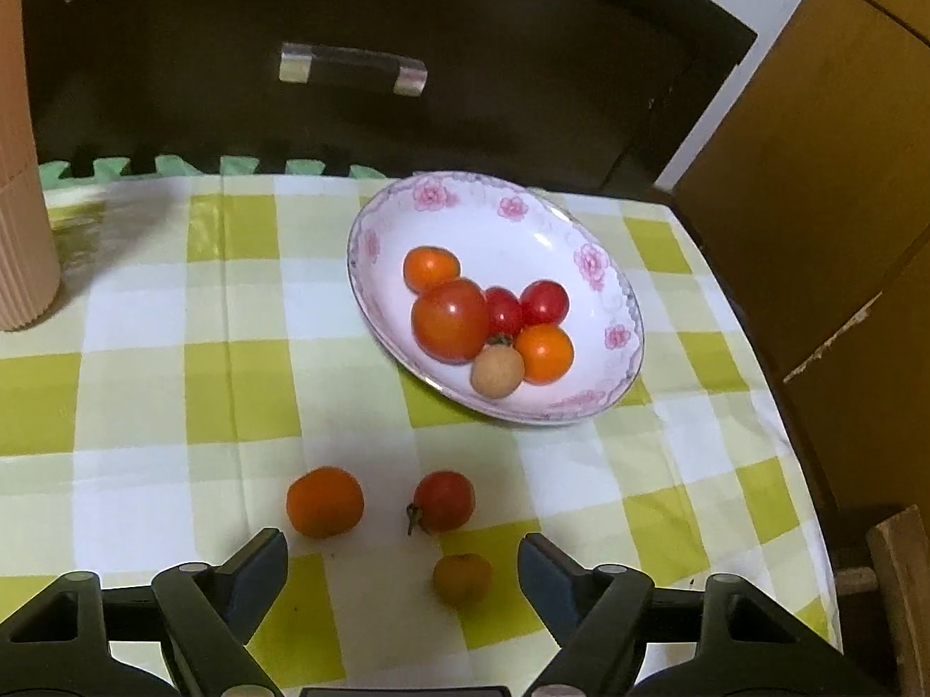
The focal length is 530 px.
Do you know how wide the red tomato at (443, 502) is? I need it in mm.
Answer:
That'd be about 29 mm.
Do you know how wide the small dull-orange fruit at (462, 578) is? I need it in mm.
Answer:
That'd be about 27 mm.
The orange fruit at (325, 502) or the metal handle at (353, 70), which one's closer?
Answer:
Pretty sure it's the orange fruit.
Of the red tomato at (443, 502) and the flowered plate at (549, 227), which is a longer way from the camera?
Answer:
The flowered plate is the farther one.
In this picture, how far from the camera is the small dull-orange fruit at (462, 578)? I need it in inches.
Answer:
Around 8.7 in.
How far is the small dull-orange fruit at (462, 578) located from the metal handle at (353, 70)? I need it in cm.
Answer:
About 28.7 cm apart.
